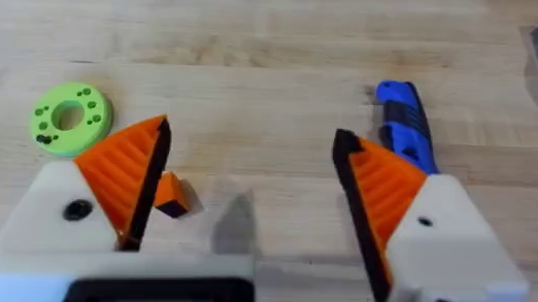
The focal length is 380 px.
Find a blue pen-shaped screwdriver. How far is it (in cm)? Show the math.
Location: (406, 129)
Edges: (380, 133), (427, 123)
Span in the image = √((427 - 380)² + (133 - 123)²) = 48 px
Actual span ≈ 5.0 cm
Depth = focal length × actual span / span in the image = 380 × 5.0 / 48 = 39.6 cm
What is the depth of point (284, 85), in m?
0.464
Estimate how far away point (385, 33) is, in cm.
49.0
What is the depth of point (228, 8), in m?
0.510
